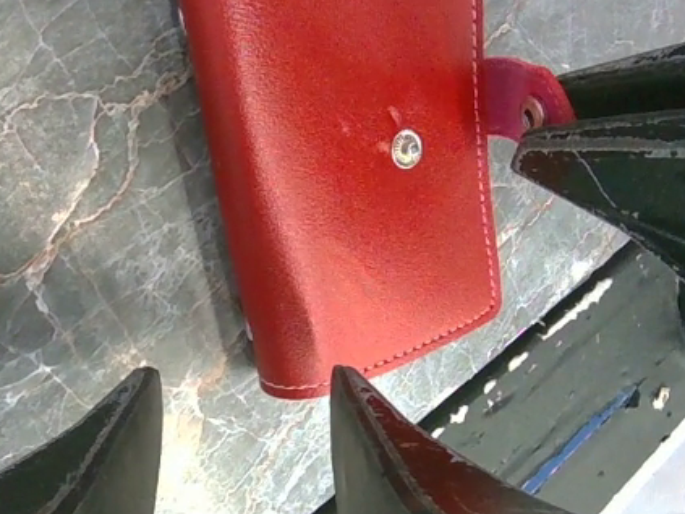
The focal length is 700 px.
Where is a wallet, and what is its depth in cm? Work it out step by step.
Location: (358, 99)
Opposite edges: (213, 172), (567, 99)
Apparent span = √((567 − 213)² + (172 − 99)²) = 361 px
Real span ≈ 7.9 cm
Depth = focal length × real span ÷ apparent span = 700 × 7.9 ÷ 361 = 15.3 cm
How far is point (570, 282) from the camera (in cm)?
26.4
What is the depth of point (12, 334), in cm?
14.5
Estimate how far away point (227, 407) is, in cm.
18.3
